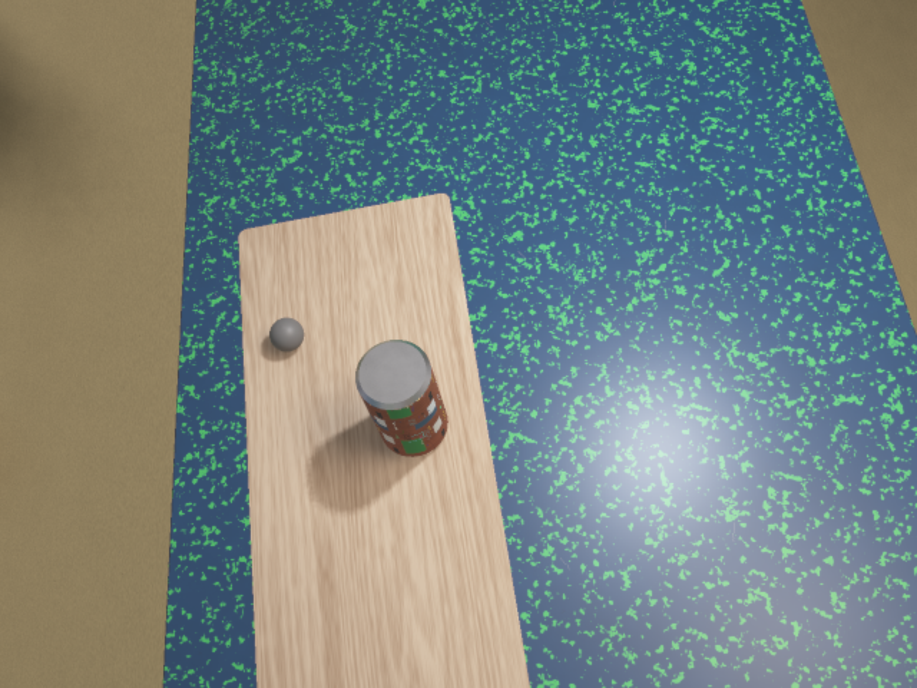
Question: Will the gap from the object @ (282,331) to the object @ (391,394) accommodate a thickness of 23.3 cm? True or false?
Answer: false

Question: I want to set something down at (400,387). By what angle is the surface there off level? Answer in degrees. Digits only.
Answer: 0

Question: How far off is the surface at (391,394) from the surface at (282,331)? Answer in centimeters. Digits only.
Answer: 19.2

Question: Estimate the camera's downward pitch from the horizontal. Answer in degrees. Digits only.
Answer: 62

